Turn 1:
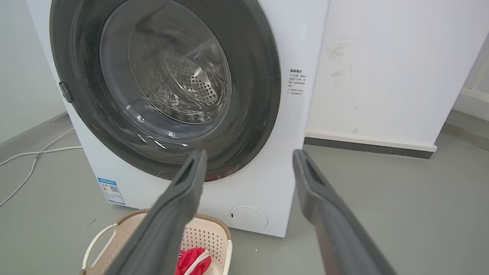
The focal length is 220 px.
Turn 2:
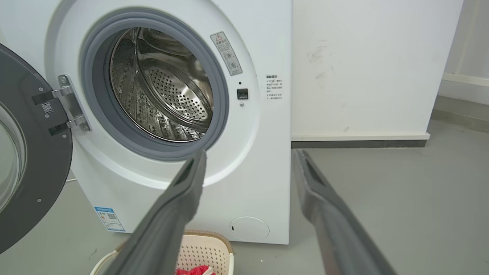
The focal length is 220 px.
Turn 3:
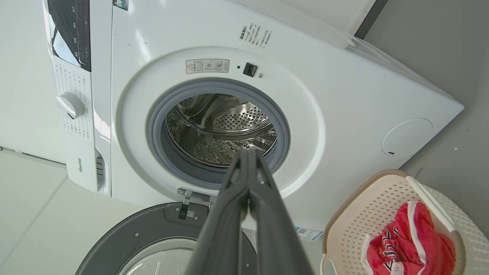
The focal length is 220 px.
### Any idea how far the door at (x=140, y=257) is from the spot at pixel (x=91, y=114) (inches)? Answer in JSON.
{"value_in": 14.1}

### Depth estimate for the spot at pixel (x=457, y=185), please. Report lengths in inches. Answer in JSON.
{"value_in": 17.8}

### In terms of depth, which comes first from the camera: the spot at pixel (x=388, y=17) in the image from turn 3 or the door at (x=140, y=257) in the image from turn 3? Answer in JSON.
{"value": "door at (x=140, y=257) in the image from turn 3"}

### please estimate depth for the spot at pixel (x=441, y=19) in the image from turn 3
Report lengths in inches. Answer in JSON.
{"value_in": 23.5}

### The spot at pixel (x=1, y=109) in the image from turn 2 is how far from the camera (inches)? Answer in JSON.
{"value_in": 15.6}

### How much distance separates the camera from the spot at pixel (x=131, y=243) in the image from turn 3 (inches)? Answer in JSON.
{"value_in": 21.1}

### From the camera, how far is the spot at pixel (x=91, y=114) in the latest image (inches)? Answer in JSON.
{"value_in": 19.2}

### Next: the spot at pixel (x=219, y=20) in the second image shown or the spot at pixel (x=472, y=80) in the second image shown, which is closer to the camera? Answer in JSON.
{"value": "spot at pixel (x=219, y=20) in the second image shown"}

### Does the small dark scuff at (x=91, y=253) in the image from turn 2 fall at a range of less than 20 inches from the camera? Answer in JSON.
{"value": false}

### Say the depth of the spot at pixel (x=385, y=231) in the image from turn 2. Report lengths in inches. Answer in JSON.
{"value_in": 26.8}

